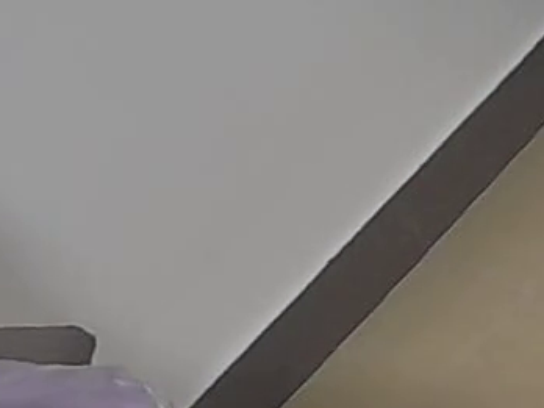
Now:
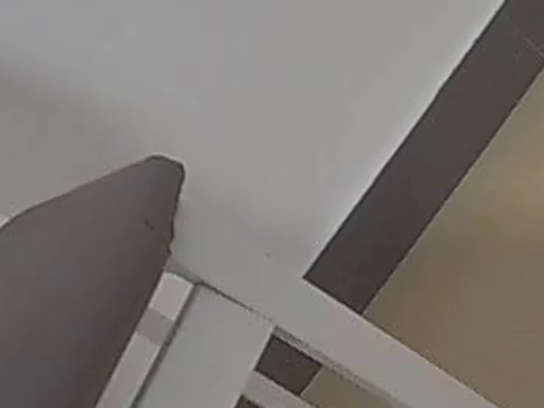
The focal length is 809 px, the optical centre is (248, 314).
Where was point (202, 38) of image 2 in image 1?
[116, 186]
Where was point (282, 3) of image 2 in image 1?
[194, 166]
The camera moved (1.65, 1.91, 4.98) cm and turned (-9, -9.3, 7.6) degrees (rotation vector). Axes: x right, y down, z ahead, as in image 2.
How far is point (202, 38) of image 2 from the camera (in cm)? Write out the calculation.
Same point in image 1: (116, 186)
Lens distortion: too large to triangulate
Depth by eye ≈ 80.7 cm
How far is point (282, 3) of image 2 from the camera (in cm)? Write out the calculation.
Same point in image 1: (194, 166)
Lens distortion: too large to triangulate
Depth by eye ≈ 81.2 cm
